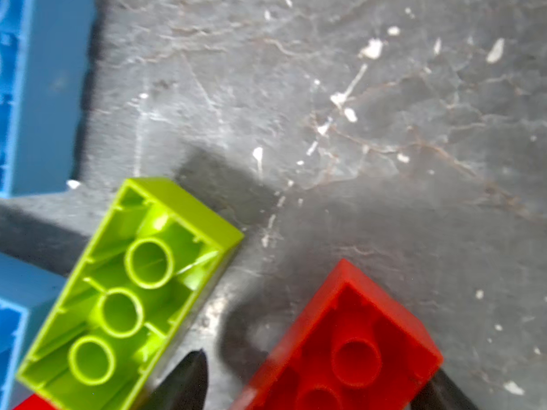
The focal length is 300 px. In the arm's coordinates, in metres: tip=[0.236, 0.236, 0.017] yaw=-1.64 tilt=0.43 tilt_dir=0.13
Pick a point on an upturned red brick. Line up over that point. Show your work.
Upturned red brick: at (330, 368)
Where the gripper would land: (307, 365)
Gap right in the image ≈ 0.008 m
Gap up in the image ≈ 0.007 m
Image right, in the arm's axes = (cos(yaw), sin(yaw)) = (cos(-1.64), sin(-1.64)) = (-0.069, -0.998)
Image up, in the arm's axes = (-sin(yaw), cos(yaw)) = (0.998, -0.069)
Move = gap right × image right + gap up × image up = 0.008 × (-0.069, -0.998) + 0.007 × (0.998, -0.069) = (0.006, -0.008) m
New position = tip + move = (0.236, 0.236) + (0.006, -0.008) = (0.242, 0.228) m
Distance to move = √(0.006² + (-0.008)²) = 0.010 m
Lined up before moving (within 0.02 m)? 0.010 < 0.02, so yes
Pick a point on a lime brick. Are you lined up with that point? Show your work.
Lime brick: at (131, 297)
Where the gripper would land: (307, 365)
Gap right in the image ≈ -0.046 m
Gap up in the image ≈ 0.025 m
Image right, in the arm's axes = (cos(yaw), sin(yaw)) = (cos(-1.64), sin(-1.64)) = (-0.069, -0.998)
Image up, in the arm's axes = (-sin(yaw), cos(yaw)) = (0.998, -0.069)
Move = gap right × image right + gap up × image up = -0.046 × (-0.069, -0.998) + 0.025 × (0.998, -0.069) = (0.028, 0.044) m
New position = tip + move = (0.236, 0.236) + (0.028, 0.044) = (0.264, 0.280) m
Distance to move = √(0.028² + 0.044²) = 0.052 m
Lined up (within 0.02 m)? 0.052 ≥ 0.02, so no
